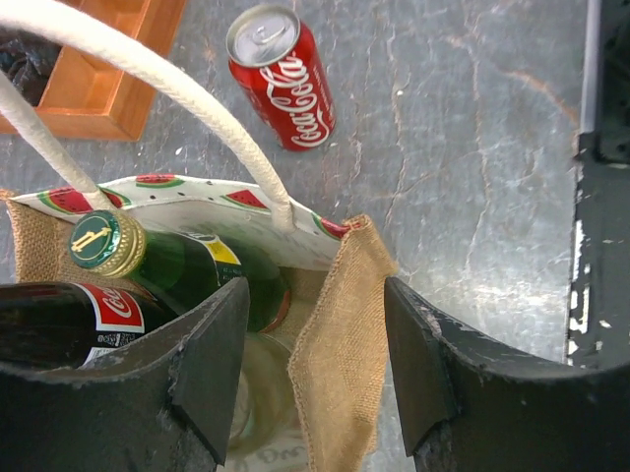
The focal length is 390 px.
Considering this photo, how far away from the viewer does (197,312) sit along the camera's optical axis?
10.7cm

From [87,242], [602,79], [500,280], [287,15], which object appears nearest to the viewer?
[87,242]

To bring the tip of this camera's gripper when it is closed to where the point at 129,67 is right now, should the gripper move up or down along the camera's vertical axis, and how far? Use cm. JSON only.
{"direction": "up", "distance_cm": 6.9}

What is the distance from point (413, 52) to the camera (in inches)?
14.47

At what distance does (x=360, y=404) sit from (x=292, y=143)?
218mm

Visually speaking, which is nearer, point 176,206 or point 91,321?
point 91,321

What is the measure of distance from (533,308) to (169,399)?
283 millimetres

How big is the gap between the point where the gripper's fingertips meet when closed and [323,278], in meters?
0.169

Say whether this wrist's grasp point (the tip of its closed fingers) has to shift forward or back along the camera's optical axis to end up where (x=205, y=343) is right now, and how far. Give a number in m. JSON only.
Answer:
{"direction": "back", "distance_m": 0.058}

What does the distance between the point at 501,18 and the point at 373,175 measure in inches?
7.76

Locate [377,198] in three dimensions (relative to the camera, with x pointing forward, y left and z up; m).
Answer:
(0.333, -0.049, 0.032)

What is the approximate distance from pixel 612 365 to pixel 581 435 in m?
0.286

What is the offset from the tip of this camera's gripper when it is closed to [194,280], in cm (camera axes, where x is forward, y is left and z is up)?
(5.6, 6.5, -0.5)

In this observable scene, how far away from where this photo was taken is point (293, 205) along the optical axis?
0.182 metres

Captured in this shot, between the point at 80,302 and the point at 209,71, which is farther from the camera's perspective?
the point at 209,71

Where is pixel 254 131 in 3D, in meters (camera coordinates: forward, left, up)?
(0.380, 0.066, 0.103)

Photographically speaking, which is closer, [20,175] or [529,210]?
[529,210]

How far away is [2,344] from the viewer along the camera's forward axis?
0.517 ft

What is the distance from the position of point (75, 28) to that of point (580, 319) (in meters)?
0.327

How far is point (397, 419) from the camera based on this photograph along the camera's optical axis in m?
0.281

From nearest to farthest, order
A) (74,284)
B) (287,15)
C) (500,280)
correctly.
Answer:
1. (74,284)
2. (287,15)
3. (500,280)

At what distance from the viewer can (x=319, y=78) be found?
0.291 metres

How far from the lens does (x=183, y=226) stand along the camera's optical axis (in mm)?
263

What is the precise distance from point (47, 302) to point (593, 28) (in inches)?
17.89

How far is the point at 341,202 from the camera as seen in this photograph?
1.112 ft

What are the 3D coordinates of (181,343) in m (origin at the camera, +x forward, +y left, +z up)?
(0.085, 0.031, -0.024)

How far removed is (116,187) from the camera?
0.697 ft
